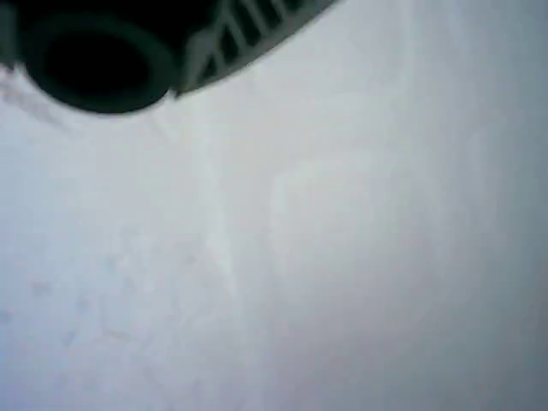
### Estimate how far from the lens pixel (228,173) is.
Roughly 0.263 m

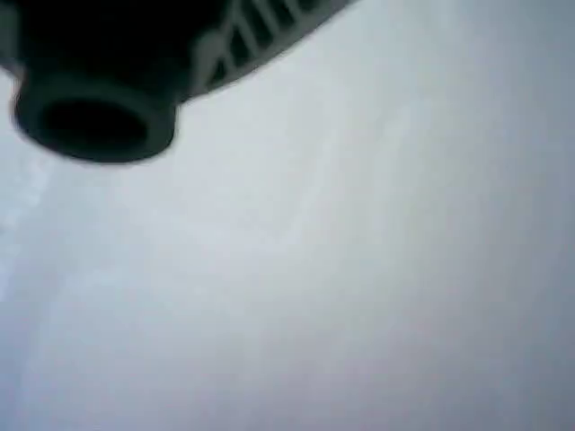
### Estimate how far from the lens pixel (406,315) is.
Roughly 0.256 m

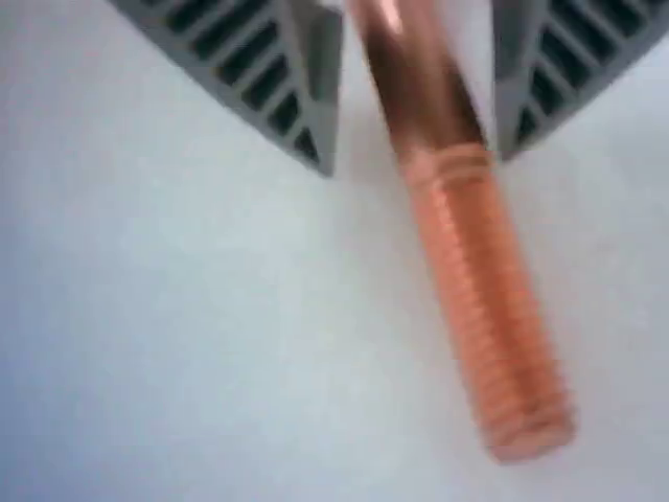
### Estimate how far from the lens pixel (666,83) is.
Roughly 0.100 m

